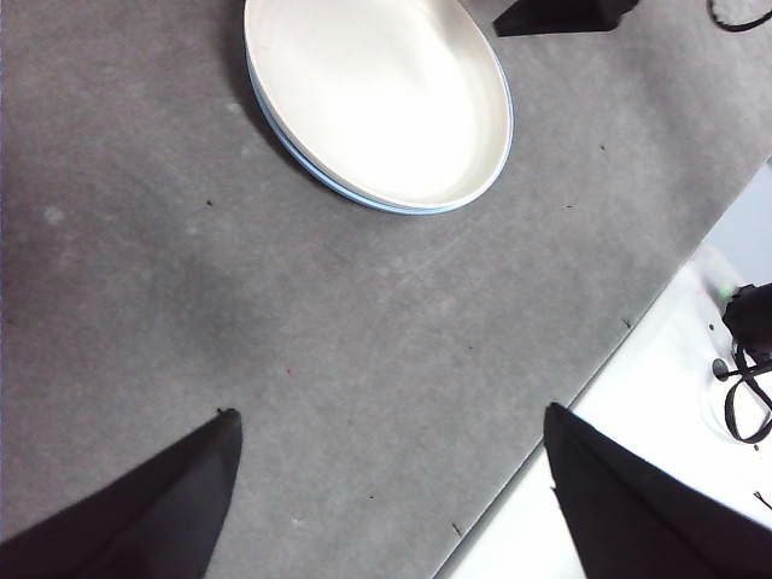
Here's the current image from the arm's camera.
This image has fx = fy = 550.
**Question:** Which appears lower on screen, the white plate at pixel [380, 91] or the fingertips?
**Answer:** In the image, the fingertips appear lower than the white plate at pixel [380, 91].

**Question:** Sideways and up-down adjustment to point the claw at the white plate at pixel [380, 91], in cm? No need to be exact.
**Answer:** 1 centimeter to the left and 7 centimeters up, then it's aligned.

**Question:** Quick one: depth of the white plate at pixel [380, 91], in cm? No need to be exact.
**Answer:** About 40 centimeters.

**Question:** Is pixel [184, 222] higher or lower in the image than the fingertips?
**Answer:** Pixel [184, 222] is higher in the image.

